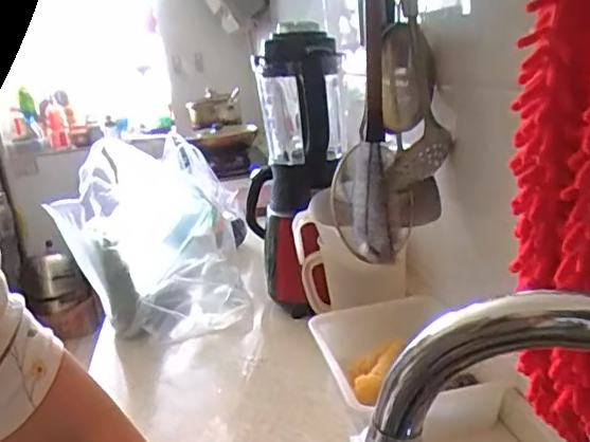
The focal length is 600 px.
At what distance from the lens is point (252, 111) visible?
7.907ft

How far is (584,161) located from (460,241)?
534 millimetres

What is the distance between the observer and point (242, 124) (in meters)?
2.426

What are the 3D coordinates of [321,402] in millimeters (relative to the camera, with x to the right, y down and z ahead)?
(34, 236, 779)

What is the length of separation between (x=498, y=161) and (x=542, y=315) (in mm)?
568

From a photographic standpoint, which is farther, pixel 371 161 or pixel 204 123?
pixel 204 123

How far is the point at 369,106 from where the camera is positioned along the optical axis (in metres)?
0.671

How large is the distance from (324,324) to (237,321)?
0.259 m

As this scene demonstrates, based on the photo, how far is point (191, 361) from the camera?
95.1cm

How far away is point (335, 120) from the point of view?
95.8 centimetres

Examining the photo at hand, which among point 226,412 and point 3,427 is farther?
point 226,412

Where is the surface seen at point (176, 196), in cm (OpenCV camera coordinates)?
(-21.6, -4.5, 108.9)

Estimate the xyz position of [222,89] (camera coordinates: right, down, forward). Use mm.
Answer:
(-300, -549, 2494)

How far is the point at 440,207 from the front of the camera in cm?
78.6

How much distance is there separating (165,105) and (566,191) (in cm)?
259.8

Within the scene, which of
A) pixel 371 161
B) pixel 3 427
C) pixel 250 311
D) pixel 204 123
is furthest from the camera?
pixel 204 123

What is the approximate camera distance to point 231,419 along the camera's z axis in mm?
783

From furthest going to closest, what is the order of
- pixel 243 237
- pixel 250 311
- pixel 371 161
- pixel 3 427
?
pixel 243 237 → pixel 250 311 → pixel 371 161 → pixel 3 427

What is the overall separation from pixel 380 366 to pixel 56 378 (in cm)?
45.8

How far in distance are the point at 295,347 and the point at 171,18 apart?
6.949 feet

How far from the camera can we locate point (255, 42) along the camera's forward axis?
2277 mm

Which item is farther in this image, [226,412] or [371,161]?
[226,412]

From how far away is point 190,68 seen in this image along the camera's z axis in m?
2.618
